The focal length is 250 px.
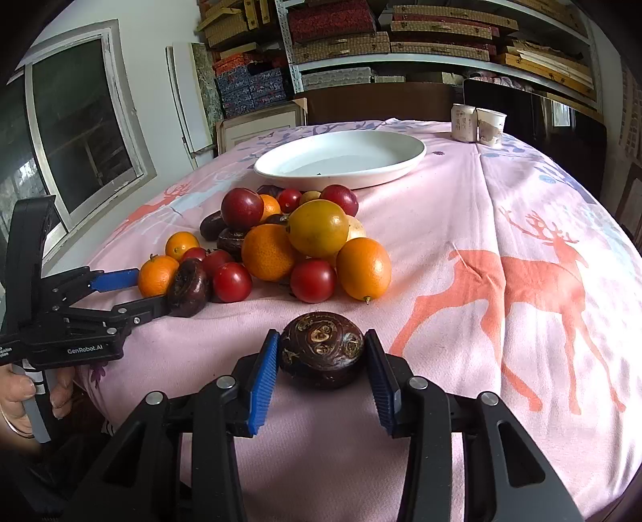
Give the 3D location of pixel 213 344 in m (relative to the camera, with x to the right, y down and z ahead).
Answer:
(-0.069, 0.045, 0.141)

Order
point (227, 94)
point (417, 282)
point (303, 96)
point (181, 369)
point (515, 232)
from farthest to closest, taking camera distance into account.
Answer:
point (227, 94)
point (303, 96)
point (515, 232)
point (417, 282)
point (181, 369)

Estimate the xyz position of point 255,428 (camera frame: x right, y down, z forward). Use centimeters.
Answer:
(-2.0, 4.6, 6.2)

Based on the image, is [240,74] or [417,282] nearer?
[417,282]

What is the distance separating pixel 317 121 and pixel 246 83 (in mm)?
622

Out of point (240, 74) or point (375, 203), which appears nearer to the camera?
point (375, 203)

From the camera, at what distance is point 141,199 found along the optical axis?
1042 millimetres

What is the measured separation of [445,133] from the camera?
1.614 feet

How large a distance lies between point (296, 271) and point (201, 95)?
5.827 ft

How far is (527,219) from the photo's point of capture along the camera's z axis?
0.193 m

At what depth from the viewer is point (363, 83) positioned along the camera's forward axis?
105.3cm

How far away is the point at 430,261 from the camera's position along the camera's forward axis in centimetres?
17.1

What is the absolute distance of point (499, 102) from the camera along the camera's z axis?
73.6 cm

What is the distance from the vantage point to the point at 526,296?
0.416 ft

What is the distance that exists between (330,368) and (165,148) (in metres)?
1.599

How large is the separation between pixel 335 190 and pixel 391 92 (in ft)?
4.006

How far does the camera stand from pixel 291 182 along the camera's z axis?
26.8 centimetres

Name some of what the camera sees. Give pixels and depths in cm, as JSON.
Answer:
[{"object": "dark wrinkled fruit", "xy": [323, 353], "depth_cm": 10.0}]
